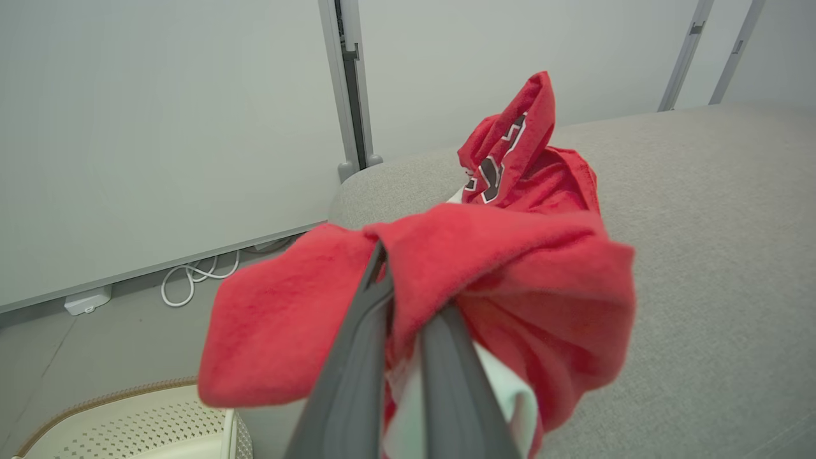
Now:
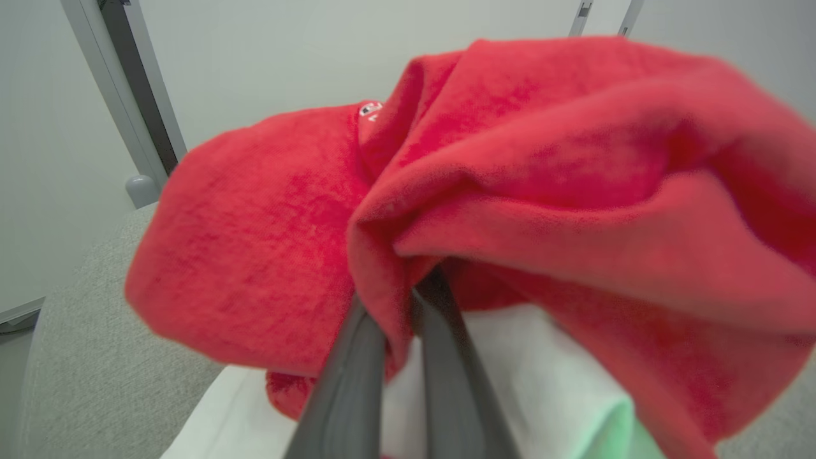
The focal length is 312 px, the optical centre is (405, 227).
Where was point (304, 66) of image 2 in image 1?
[449, 95]
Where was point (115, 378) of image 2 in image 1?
[391, 216]
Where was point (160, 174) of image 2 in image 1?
[356, 165]
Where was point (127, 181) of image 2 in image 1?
[338, 165]
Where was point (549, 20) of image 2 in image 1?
[657, 43]
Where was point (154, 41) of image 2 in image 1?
[368, 85]
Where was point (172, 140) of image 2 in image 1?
[365, 145]
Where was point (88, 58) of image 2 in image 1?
[336, 95]
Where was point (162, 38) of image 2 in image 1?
[372, 83]
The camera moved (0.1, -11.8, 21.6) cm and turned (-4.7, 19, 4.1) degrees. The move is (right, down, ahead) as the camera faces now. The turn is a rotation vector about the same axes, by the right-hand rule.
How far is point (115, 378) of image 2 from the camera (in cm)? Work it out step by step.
Match in image 1: (391, 216)
Lens distortion: too large to triangulate
Depth ≈ 15.3 cm
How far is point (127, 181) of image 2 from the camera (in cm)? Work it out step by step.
Match in image 1: (338, 165)
Lens distortion: too large to triangulate
Depth ≈ 46.3 cm
